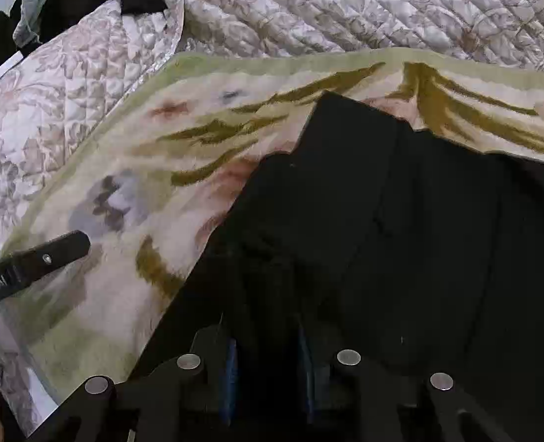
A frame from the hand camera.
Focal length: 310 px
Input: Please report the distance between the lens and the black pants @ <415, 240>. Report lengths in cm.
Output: 14.4
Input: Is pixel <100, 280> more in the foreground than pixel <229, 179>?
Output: yes
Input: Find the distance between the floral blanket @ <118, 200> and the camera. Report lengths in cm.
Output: 25.0
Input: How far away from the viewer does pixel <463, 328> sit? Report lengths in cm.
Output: 11.3
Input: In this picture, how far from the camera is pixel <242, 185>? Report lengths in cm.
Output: 23.8
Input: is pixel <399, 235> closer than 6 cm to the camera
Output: no
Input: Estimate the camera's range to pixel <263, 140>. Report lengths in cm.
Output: 27.2
